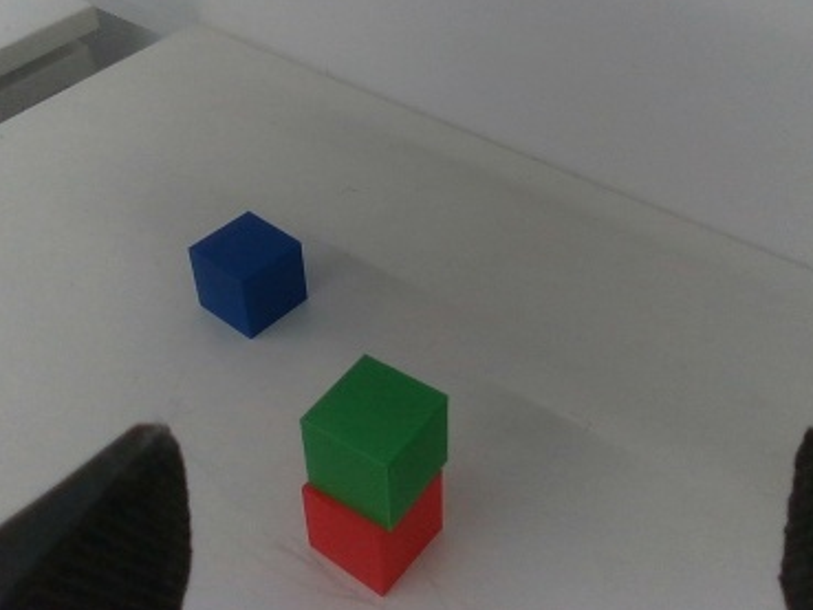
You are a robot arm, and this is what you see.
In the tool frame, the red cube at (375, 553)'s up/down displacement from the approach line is 24.3 cm down.
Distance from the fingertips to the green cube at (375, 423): 33.6 cm.
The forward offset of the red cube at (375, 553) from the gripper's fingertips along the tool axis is 29.7 cm.
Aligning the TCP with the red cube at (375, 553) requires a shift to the left.
